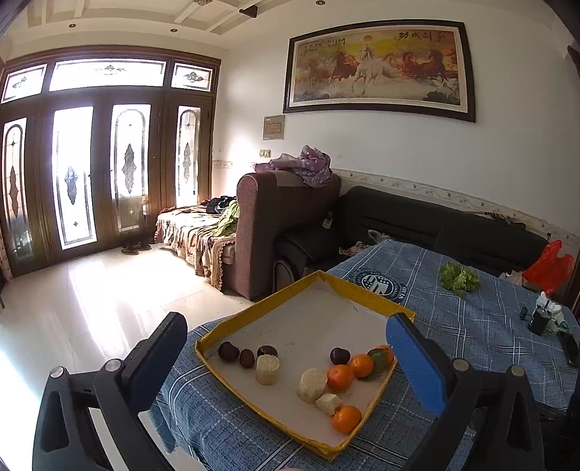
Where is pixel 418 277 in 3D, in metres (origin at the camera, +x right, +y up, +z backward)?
(0.369, -0.116, -0.599)

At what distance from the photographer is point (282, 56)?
2.188 m

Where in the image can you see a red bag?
[549, 269]

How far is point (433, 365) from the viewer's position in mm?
62

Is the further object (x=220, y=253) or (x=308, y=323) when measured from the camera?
(x=220, y=253)

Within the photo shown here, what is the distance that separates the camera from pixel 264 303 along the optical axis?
381mm

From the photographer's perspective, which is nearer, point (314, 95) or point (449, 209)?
point (449, 209)

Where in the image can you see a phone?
[569,345]

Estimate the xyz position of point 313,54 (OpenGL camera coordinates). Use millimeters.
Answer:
(247, 1913, -1937)

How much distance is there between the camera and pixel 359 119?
186.1cm

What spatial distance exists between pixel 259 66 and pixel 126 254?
9.145 feet

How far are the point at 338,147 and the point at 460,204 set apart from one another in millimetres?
1194

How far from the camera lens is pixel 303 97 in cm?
214.8

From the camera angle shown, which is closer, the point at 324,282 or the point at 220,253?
the point at 324,282

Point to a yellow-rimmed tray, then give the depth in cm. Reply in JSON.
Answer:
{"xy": [227, 323], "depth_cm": 31.7}

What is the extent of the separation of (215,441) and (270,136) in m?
2.751

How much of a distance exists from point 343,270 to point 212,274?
143.4cm

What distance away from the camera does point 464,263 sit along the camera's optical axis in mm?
1255

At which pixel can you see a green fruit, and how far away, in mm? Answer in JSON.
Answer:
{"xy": [375, 358], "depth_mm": 293}

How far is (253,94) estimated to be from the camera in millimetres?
2570

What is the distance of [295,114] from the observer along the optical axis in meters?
2.270
